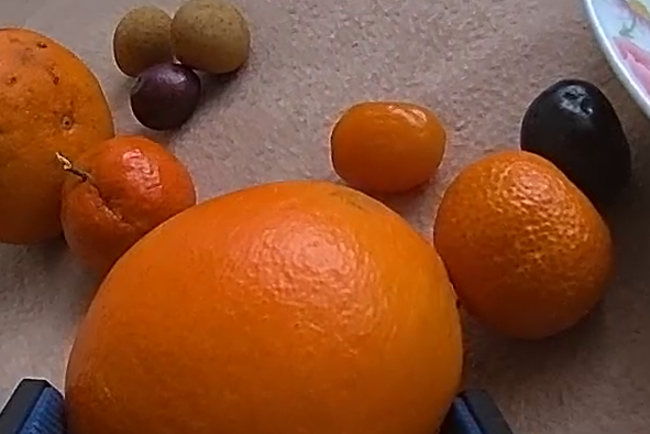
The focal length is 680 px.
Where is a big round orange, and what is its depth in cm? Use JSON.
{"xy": [263, 369], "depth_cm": 9.2}
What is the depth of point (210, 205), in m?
0.114
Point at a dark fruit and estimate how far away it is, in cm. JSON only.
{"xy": [569, 125], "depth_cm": 12.9}
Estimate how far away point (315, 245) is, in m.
0.099
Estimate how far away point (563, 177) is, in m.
0.117
